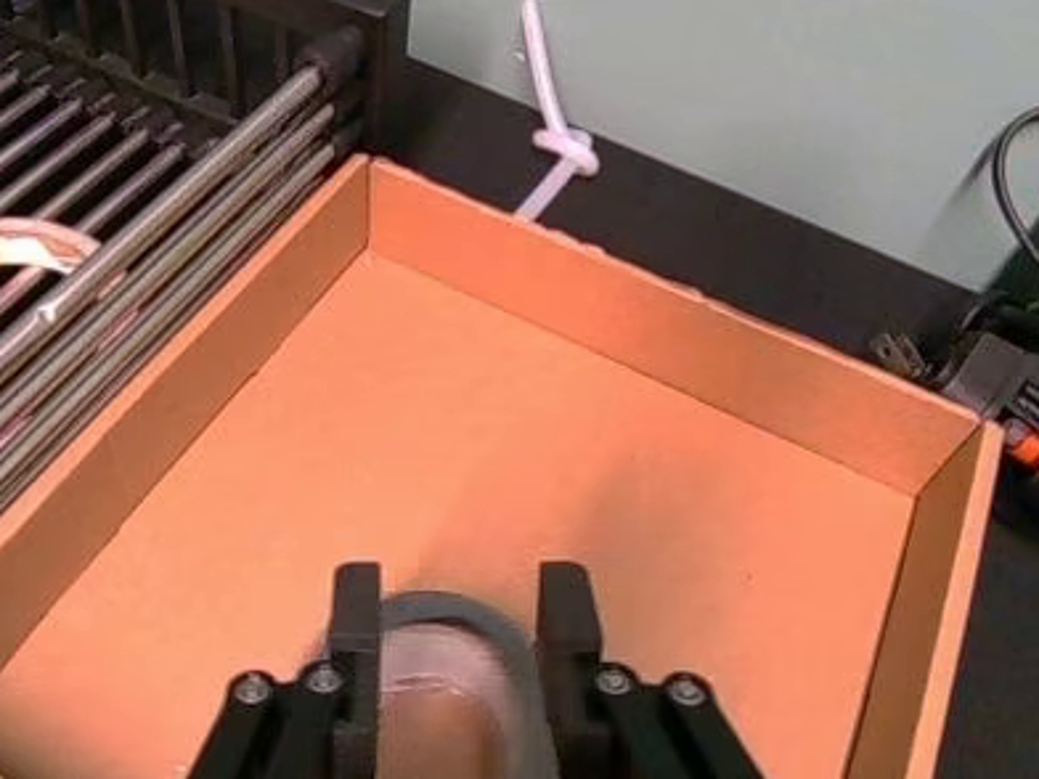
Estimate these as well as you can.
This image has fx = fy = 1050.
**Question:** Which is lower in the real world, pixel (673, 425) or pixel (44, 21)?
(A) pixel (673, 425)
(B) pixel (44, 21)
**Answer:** (A) pixel (673, 425)

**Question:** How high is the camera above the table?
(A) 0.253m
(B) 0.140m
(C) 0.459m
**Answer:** (A) 0.253m

